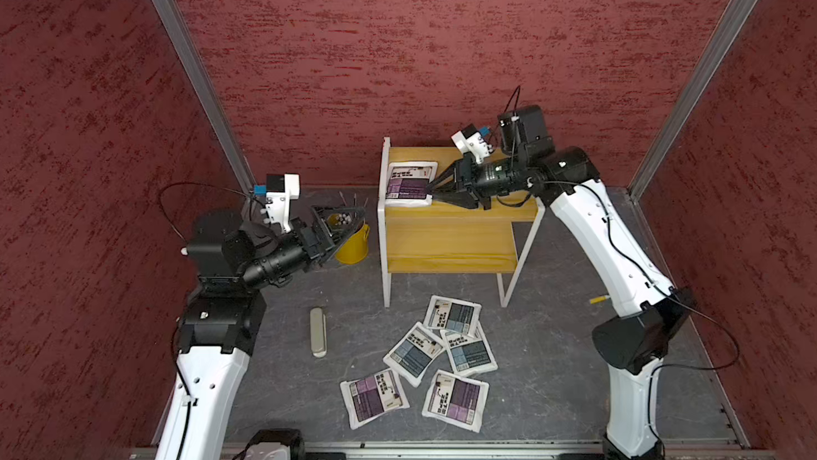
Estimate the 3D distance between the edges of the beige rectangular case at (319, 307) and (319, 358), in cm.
11.2
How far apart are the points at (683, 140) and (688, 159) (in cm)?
6.0
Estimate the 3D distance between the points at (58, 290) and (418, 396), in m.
0.647
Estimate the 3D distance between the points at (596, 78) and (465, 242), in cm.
52.1
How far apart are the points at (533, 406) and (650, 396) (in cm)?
29.8
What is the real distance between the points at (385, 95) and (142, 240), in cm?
62.4
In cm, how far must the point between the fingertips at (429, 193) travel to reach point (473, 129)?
13.9
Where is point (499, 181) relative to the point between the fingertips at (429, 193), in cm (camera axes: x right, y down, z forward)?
11.2, -1.3, -8.4
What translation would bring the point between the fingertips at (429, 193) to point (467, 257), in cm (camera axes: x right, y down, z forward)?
8.4, 12.7, 14.6
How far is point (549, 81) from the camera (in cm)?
99.4
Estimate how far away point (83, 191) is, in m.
0.659
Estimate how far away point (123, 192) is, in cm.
74.7
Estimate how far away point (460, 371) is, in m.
0.874
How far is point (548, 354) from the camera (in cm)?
91.4
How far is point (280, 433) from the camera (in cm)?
68.3
